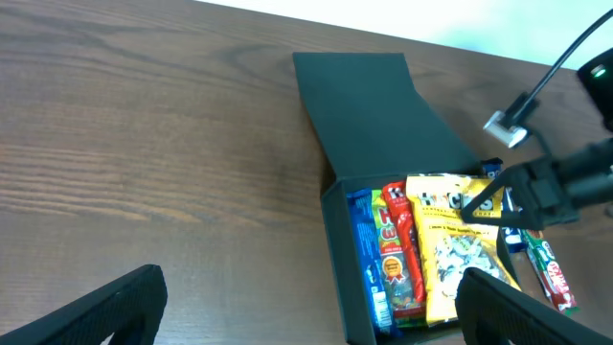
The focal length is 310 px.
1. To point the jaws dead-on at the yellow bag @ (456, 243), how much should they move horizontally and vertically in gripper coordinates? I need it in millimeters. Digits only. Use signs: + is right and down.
[170, 159]
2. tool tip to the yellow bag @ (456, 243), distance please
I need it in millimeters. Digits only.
317
